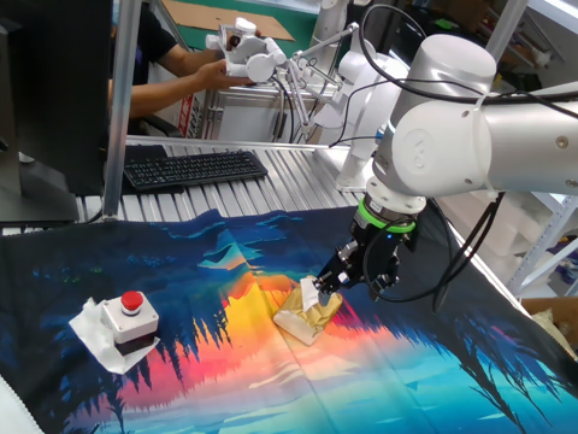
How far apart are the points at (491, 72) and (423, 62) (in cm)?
8.2
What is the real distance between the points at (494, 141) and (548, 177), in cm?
5.7
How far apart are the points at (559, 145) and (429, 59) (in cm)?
25.4
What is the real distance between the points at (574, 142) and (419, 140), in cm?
15.4
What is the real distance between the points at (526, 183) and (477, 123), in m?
0.071
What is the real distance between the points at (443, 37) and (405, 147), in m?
0.164
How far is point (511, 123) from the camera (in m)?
0.480
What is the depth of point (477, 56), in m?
0.631
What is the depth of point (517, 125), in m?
0.475
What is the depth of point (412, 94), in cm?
68.6
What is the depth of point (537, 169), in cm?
46.9
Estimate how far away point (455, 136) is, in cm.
52.1
